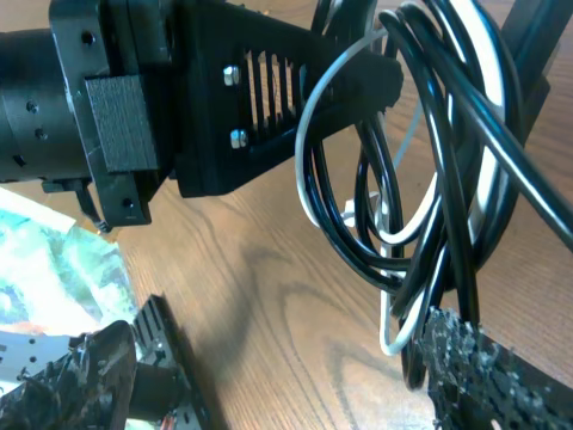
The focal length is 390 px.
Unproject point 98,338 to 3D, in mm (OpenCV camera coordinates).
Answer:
(-39, 26, 79)

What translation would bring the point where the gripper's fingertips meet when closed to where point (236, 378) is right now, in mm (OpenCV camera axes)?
(-55, 160, 365)

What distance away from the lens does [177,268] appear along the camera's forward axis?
26.46 inches

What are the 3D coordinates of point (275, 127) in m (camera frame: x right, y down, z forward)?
(-0.004, -0.032, 0.140)

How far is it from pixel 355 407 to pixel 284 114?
30.1 centimetres

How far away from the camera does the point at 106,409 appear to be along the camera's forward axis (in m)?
0.083

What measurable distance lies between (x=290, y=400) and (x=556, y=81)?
39.3 cm

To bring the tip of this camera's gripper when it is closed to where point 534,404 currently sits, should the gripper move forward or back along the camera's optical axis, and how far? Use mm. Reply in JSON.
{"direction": "back", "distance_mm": 35}

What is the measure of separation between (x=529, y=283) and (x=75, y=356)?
320 millimetres

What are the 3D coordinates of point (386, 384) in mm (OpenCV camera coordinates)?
(86, 146, 338)

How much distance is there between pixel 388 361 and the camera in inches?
13.63

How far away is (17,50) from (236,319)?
0.429 metres

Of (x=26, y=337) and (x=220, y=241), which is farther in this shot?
(x=220, y=241)

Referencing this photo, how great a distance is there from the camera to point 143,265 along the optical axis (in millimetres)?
771

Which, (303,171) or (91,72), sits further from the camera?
(303,171)

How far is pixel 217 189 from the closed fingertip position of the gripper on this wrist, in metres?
0.064

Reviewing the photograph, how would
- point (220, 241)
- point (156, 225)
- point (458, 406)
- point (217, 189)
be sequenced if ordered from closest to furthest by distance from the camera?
1. point (458, 406)
2. point (217, 189)
3. point (220, 241)
4. point (156, 225)

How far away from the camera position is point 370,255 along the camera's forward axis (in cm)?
14.2

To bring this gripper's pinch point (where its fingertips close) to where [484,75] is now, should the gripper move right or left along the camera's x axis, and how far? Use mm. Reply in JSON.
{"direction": "right", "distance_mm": 54}

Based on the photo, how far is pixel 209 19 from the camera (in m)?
0.115

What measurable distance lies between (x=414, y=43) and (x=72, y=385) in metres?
0.117

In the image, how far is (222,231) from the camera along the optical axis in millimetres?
625

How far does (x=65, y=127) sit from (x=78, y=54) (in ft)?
0.120

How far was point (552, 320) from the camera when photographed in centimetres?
28.0

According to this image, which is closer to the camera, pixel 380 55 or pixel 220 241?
pixel 380 55

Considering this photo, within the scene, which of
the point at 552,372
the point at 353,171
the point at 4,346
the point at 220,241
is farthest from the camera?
the point at 220,241

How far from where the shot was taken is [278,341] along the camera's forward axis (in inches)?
17.39
